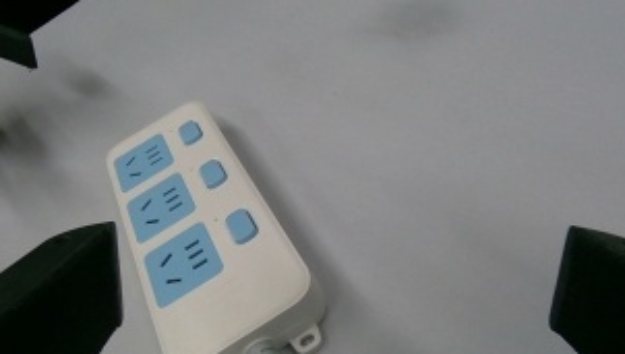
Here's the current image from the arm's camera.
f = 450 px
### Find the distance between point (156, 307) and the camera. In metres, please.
0.195m from the camera.

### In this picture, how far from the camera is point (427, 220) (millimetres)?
Its depth is about 219mm.

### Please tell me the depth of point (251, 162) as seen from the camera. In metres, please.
0.279m, roughly.

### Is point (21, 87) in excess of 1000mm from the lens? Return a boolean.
False

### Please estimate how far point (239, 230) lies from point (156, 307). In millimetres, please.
It comes to 50mm.

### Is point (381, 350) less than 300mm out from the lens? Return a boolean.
True

